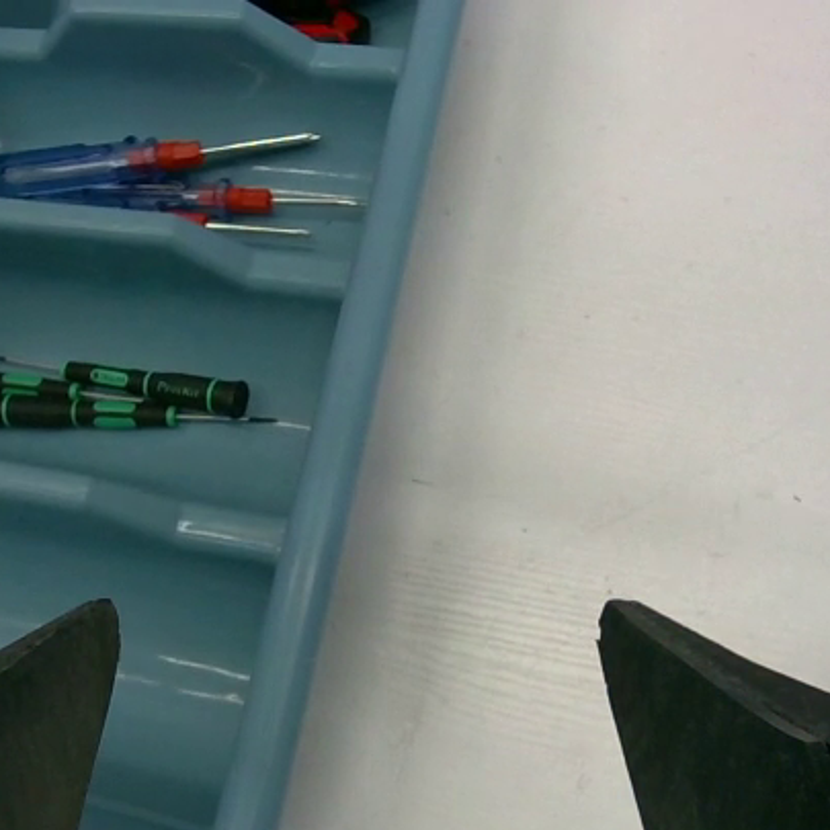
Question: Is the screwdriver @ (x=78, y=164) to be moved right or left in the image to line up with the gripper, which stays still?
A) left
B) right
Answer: B)

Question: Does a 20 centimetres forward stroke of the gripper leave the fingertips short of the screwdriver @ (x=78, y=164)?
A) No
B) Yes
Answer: B)

